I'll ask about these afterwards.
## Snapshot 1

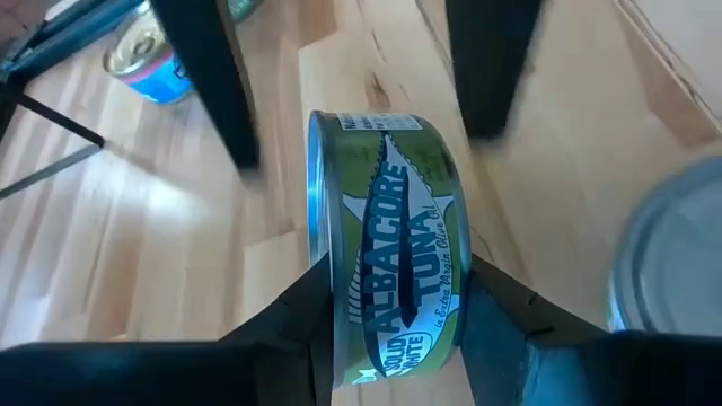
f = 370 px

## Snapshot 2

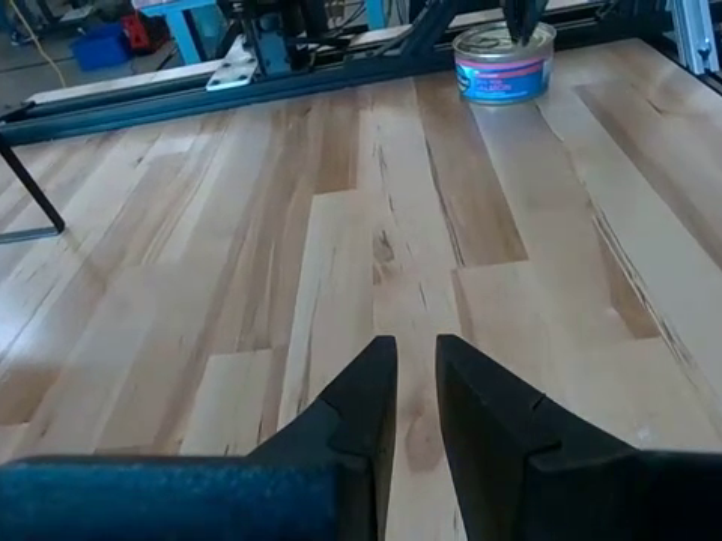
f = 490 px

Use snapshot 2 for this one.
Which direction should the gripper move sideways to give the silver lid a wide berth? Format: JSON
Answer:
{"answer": "left"}
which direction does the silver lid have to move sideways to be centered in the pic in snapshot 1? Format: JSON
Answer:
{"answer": "left"}
